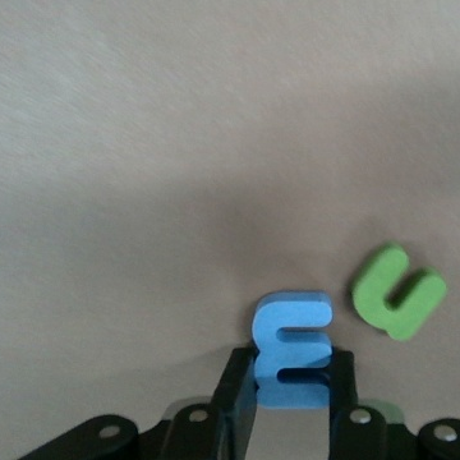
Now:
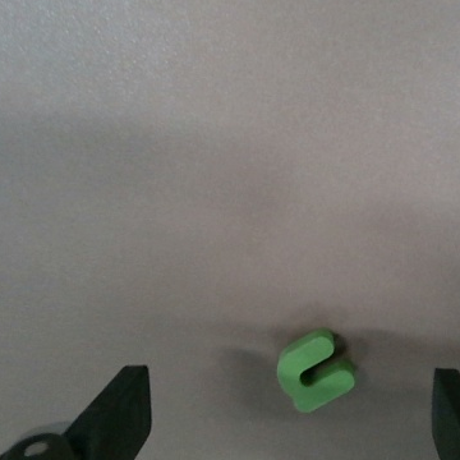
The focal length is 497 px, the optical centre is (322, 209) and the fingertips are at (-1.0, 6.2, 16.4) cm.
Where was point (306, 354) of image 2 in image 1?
[380, 276]
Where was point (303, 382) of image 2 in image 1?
[390, 307]
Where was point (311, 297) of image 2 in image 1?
[359, 215]
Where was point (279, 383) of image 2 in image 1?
[364, 319]
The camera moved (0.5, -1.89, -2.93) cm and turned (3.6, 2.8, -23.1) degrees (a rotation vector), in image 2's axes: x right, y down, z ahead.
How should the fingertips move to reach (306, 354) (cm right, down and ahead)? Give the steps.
Match in image 1: (380, 276)
Lens distortion: small
Without the rotation = (380, 276) rotated by (-3.6, -2.8, 23.1) degrees = (319, 320)
Parallax in y = 320 - 354 = -34 px
Pixels from centre = 320 - 209 = 111 px
Depth = (focal length * move down - pixels from centre * move ahead) / parallax = (497 * (-1.89) - 111 * (-2.93)) / (-34) = (-939.33 - (-325.23)) / (-34) = -614.1 / (-34) = 18.1 cm
Right of the camera = (x - centre x) * depth / focal length = (306 - 322) * 18.1 / 497 = -0.6 cm
Down from the camera = (y - centre y) * depth / focal length = (354 - 209) * 18.1 / 497 = 5.3 cm
From the fingertips = (right, down, depth) - fingertips = (-0.6, 5.3, 18.1) - (-1.0, 6.2, 16.4) = (0.4, -0.9, 1.7) cm
If I closed now, would that point be between the fingertips? no
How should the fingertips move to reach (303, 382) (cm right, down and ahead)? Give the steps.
Match in image 1: (390, 307)
Lens distortion: small
Without the rotation = (390, 307) rotated by (-3.6, -2.8, 23.1) degrees = (316, 353)
Parallax in y = 353 - 382 = -29 px
Pixels from centre = 353 - 209 = 144 px
Depth = (focal length * move down - pixels from centre * move ahead) / parallax = (497 * (-1.89) - 144 * (-2.93)) / (-29) = (-939.33 - (-421.92)) / (-29) = -517.41 / (-29) = 17.8 cm
Right of the camera = (x - centre x) * depth / focal length = (303 - 322) * 17.8 / 497 = -0.7 cm
Down from the camera = (y - centre y) * depth / focal length = (382 - 209) * 17.8 / 497 = 6.2 cm
From the fingertips = (right, down, depth) - fingertips = (-0.7, 6.2, 17.8) - (-1.0, 6.2, 16.4) = (0.3, 0.0, 1.4) cm
If I closed now, would that point be between the fingertips? maybe
